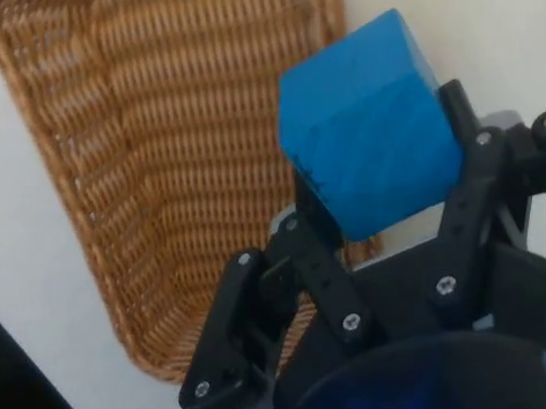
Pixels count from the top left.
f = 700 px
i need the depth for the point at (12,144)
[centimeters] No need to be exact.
Roughly 49 centimeters from the viewpoint.
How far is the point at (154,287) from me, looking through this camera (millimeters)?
The point at (154,287) sits about 490 millimeters away.
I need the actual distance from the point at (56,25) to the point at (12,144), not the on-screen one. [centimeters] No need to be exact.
roughly 12 centimeters
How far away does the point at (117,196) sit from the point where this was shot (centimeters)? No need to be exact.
The depth is 45 centimeters.
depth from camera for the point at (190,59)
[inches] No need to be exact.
16 inches from the camera.
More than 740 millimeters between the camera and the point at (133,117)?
No
